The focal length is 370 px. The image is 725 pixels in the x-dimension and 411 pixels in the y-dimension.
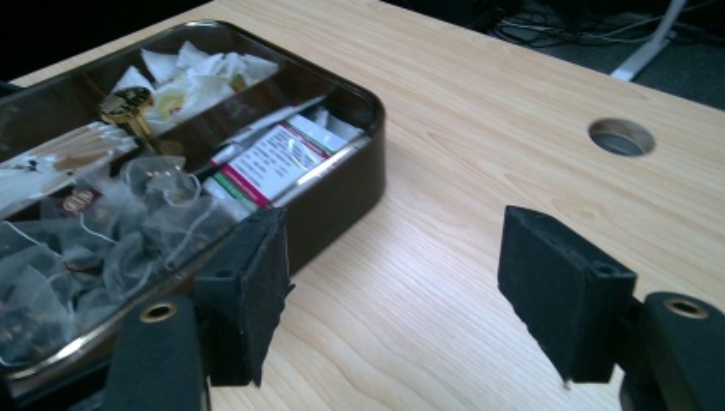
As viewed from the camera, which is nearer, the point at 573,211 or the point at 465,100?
the point at 573,211

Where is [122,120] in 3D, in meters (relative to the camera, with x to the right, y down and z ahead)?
(-0.156, -0.055, 0.240)

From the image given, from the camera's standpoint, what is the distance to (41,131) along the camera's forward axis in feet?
0.99

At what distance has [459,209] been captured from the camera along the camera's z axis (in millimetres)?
268

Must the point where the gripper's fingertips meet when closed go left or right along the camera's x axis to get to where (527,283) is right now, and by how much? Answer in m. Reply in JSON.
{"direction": "right", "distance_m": 0.030}

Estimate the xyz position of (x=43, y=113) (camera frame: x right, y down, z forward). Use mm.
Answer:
(-258, -74, 299)

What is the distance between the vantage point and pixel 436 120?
0.33m

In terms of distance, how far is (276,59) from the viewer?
31.5cm

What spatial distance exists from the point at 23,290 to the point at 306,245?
143mm

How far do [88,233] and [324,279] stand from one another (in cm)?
13.4

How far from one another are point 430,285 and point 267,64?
229 millimetres

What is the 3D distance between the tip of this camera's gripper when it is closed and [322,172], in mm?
106

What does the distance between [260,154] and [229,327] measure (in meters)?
0.18

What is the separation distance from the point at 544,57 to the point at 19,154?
48.0 cm

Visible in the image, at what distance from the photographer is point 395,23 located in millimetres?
463

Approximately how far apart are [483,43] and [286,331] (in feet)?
1.22

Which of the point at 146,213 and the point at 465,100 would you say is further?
the point at 465,100

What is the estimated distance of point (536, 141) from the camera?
310 millimetres

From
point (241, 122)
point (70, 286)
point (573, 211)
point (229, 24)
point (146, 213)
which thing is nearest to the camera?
point (70, 286)

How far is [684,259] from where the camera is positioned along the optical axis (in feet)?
0.76

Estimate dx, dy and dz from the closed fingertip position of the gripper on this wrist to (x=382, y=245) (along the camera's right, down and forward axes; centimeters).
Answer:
(0.5, 2.1, 13.9)

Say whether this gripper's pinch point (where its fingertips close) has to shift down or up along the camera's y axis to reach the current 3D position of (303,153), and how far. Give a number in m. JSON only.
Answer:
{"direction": "up", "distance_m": 0.040}

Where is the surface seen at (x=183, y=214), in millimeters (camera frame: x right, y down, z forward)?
(-99, 5, 207)

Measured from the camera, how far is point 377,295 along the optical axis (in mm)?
228

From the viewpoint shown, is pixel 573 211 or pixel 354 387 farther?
pixel 573 211

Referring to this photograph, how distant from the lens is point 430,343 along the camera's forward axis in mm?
208

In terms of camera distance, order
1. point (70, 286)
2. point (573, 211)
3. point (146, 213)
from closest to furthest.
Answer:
point (70, 286) → point (146, 213) → point (573, 211)
